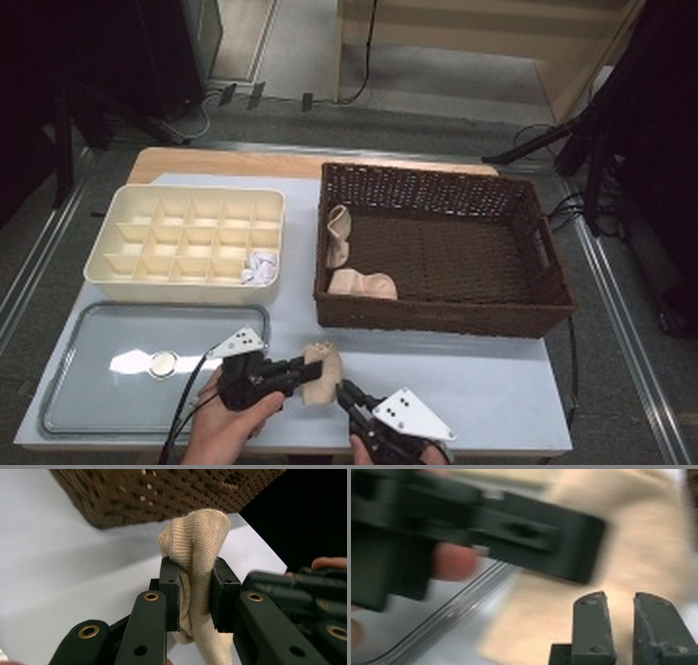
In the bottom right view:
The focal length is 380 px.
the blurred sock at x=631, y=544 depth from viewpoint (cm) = 13.0
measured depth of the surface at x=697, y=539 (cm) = 19.7
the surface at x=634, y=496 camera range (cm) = 13.0
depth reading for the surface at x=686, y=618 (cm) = 16.4
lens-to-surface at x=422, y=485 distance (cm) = 12.7
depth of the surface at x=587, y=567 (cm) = 13.1
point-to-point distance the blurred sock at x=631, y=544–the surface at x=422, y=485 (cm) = 7.0
